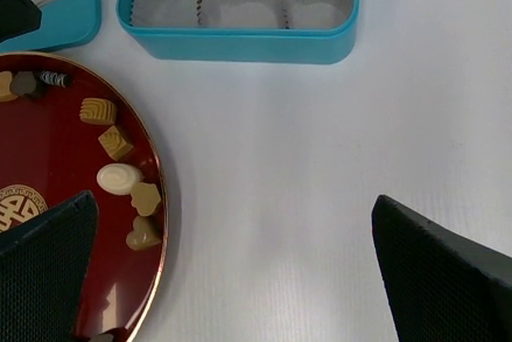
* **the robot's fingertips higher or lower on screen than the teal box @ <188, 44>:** lower
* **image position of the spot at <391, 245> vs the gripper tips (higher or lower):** lower
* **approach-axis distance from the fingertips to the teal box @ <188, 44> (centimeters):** 21.3
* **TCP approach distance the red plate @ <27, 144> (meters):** 0.184
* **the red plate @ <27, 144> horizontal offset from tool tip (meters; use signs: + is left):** +0.191
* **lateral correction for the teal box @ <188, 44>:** left
